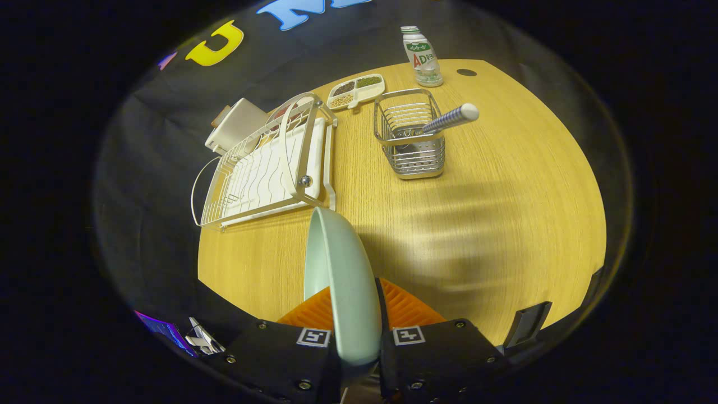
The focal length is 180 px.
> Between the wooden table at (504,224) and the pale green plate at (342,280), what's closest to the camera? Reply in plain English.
The closer one is the pale green plate.
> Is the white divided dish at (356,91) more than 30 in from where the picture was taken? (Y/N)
N.
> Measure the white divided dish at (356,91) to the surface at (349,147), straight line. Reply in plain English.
They're about 8.3 in apart.
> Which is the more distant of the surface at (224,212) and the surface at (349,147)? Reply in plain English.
I'd go with the surface at (224,212).
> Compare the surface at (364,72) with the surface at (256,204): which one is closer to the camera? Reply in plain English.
The surface at (256,204), I think.
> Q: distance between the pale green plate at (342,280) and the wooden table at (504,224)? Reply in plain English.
8.3 in or so.
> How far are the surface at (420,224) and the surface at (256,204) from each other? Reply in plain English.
Roughly 13.9 in.
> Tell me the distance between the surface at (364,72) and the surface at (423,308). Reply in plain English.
27.4 in
